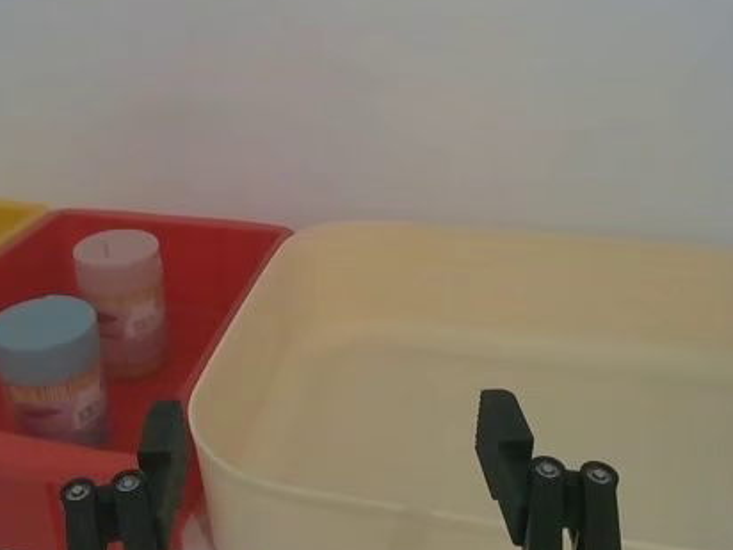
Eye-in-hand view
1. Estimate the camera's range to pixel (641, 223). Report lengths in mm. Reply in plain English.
Pixel (641, 223) sits 479 millimetres from the camera.
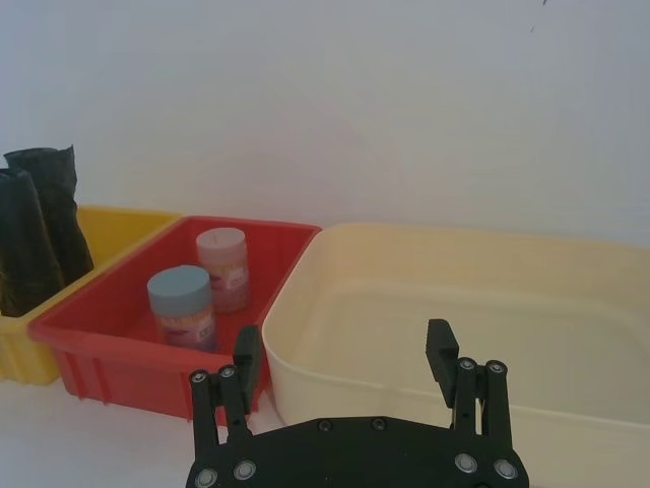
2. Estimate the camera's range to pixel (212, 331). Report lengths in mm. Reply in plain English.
Pixel (212, 331) sits 353 millimetres from the camera.
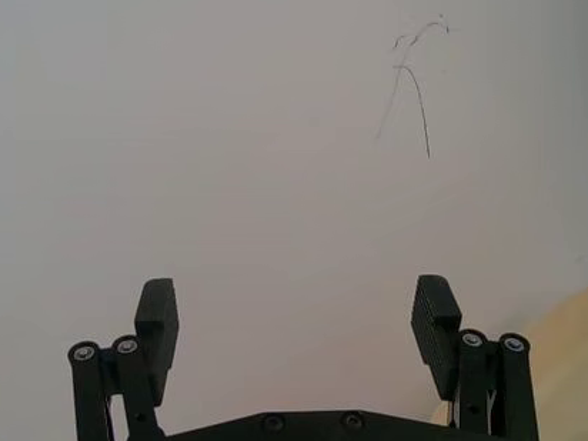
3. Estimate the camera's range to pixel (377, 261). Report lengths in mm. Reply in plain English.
Pixel (377, 261) sits 593 millimetres from the camera.
